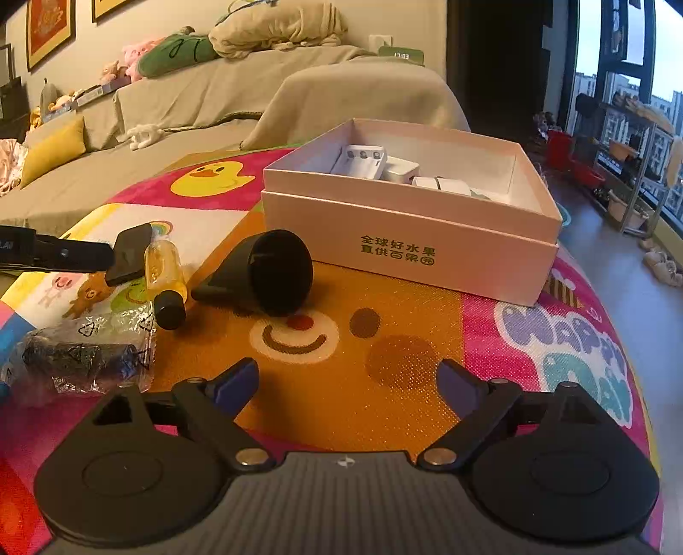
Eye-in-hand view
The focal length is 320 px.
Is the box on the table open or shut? Open
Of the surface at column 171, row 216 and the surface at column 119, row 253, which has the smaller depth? the surface at column 119, row 253
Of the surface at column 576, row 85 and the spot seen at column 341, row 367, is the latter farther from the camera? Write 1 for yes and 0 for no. 0
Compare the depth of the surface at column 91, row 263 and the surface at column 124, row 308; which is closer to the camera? the surface at column 91, row 263
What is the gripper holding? The gripper isn't holding anything.
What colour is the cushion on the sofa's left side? Yellow
